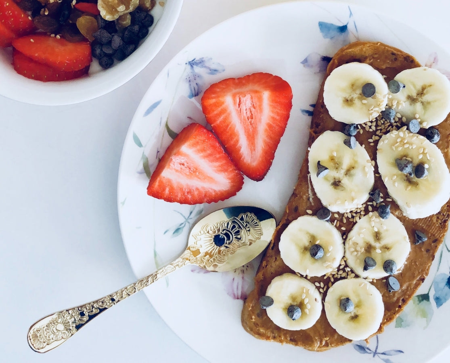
I'd like the distance from the camera to the gold spoon. Round it.
=> About 29 cm
At what distance from the camera does the strawberry half at pixel (249,118) appear? Round it.
=> About 28 cm
i need the depth for the ornate spoon handle
Round it.
=> About 27 cm
What distance separates the ornate spoon handle at pixel (89,310) from the strawberry half at pixel (249,118)? Round it.
=> About 12 cm
Now find how far the dark raisin at pixel (46,23) is from the gold spoon at pixel (201,250). Round it.
=> About 13 cm
Need the farther of the dark raisin at pixel (46,23) and pixel (209,236) from the camera.
=> Pixel (209,236)
Which is the far one, pixel (275,265) or pixel (128,33)?
=> Pixel (275,265)
